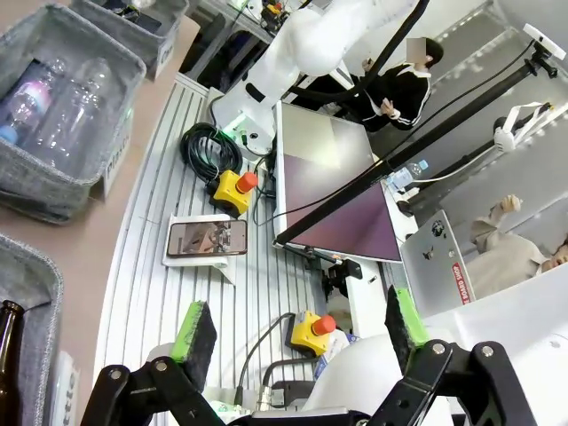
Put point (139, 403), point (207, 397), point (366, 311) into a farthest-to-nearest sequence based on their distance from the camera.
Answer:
point (366, 311), point (207, 397), point (139, 403)

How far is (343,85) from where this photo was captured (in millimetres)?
1852

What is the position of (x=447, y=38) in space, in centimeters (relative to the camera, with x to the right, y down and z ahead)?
(180.0, -198.3, 283.0)

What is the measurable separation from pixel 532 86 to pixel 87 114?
3.02 m

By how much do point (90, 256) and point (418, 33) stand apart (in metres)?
3.72

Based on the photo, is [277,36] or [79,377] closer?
[79,377]

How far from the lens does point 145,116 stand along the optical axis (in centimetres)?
50.3

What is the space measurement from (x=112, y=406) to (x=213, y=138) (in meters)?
0.76

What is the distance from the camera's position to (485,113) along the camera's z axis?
234.1 cm

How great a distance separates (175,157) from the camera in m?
0.69

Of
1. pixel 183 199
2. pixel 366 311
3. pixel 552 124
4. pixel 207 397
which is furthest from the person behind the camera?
pixel 552 124

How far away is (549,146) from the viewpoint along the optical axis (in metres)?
1.81

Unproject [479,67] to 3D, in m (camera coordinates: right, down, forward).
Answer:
(1.866, -1.440, 2.434)

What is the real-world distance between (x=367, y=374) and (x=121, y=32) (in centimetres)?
63.4

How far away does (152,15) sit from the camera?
0.63 m

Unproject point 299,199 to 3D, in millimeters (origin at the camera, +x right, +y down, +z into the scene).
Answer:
(40, -51, 845)

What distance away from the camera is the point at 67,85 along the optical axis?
14.80 inches

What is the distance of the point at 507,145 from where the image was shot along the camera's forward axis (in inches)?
41.74

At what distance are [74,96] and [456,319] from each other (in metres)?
0.72

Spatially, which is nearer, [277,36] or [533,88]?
[277,36]

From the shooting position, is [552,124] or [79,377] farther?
[552,124]

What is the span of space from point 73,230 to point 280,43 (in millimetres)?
601

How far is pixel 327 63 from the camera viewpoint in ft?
2.09
